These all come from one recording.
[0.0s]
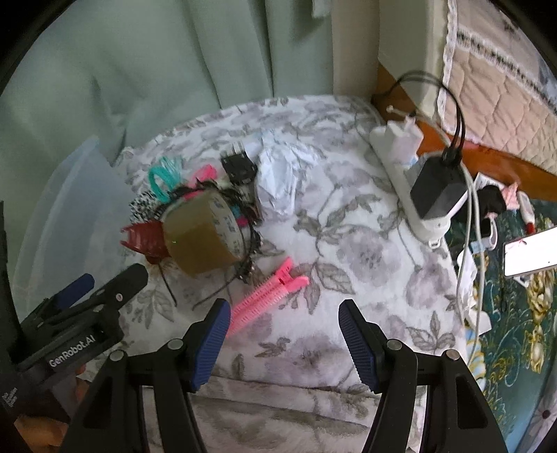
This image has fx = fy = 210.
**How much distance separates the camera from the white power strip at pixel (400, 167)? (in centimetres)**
The z-distance from the camera to the white power strip at pixel (400, 167) is 23.3 cm.

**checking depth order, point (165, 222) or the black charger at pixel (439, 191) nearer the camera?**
Depth-wise, of point (165, 222) and the black charger at pixel (439, 191), the nearer is the black charger at pixel (439, 191).

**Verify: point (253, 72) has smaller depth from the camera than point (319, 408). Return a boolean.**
False

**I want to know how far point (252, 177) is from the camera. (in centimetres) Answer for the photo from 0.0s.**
The image puts point (252, 177) at a depth of 21.9 cm.

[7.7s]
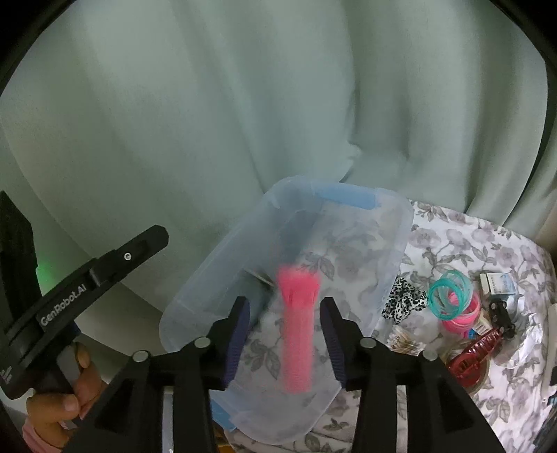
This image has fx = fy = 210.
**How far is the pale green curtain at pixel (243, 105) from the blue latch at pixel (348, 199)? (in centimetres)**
As the crow flies, the pale green curtain at pixel (243, 105) to the blue latch at pixel (348, 199) is 24.1 cm.

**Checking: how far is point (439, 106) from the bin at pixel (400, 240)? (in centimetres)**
The distance of point (439, 106) from the bin at pixel (400, 240) is about 25.1 cm.

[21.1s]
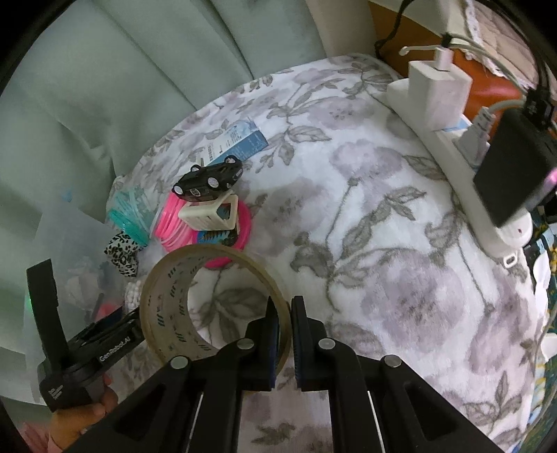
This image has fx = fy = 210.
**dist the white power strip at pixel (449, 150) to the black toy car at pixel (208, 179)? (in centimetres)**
A string stretched from the white power strip at pixel (449, 150) to the black toy car at pixel (208, 179) would measure 18.8 cm.

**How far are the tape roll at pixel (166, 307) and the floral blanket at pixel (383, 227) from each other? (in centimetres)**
The real-world distance between the tape roll at pixel (166, 307) and the floral blanket at pixel (383, 227) is approximately 15.8 cm.

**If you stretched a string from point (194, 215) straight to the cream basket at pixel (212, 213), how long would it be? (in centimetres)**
Straight-line distance, point (194, 215) to the cream basket at pixel (212, 213): 2.1 cm.

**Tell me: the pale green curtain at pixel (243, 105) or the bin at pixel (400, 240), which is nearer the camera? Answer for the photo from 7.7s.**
Comparing the pale green curtain at pixel (243, 105) with the bin at pixel (400, 240), the nearer to the camera is the bin.

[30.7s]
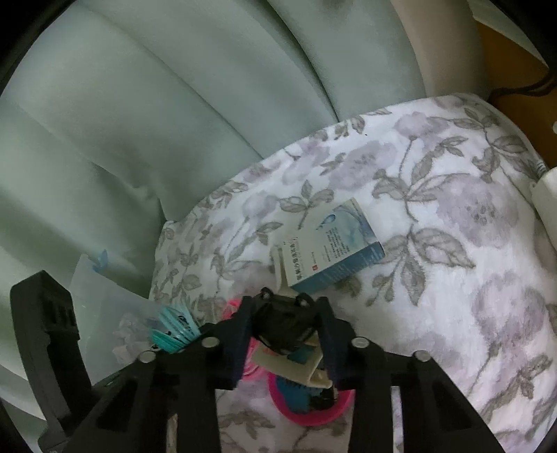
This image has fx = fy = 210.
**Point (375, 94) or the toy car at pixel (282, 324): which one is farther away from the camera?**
In terms of distance to the camera, between point (375, 94) and the toy car at pixel (282, 324) the larger belongs to point (375, 94).

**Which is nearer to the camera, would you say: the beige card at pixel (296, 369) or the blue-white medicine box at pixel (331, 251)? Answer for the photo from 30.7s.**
Comparing the beige card at pixel (296, 369) and the blue-white medicine box at pixel (331, 251), the smaller distance from the camera belongs to the beige card.

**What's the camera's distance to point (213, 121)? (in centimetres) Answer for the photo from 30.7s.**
Seen from the camera, point (213, 121) lies at a depth of 23.9 cm.

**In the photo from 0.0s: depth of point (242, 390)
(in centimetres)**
The scene depth at point (242, 390) is 15.9 cm.

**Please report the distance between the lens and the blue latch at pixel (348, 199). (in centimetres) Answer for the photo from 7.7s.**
The blue latch at pixel (348, 199) is at a depth of 28.5 cm.

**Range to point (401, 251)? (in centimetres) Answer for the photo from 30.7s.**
Seen from the camera, point (401, 251) lies at a depth of 13.4 cm.

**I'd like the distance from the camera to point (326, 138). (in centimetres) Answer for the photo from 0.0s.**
The distance between the lens and point (326, 138) is 30.7 cm.

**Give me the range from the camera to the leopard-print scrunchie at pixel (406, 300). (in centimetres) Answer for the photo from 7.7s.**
The leopard-print scrunchie at pixel (406, 300) sits 26.2 cm from the camera.

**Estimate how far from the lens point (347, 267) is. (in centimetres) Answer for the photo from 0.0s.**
The z-distance from the camera to point (347, 267) is 22.0 cm.

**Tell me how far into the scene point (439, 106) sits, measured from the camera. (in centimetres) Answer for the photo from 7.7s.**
The range from the camera to point (439, 106) is 21.4 cm.

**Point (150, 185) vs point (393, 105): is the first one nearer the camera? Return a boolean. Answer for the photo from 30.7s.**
False

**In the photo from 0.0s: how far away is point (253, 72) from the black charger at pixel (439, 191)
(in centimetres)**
Between the black charger at pixel (439, 191) and point (253, 72), the distance is 36.8 cm.

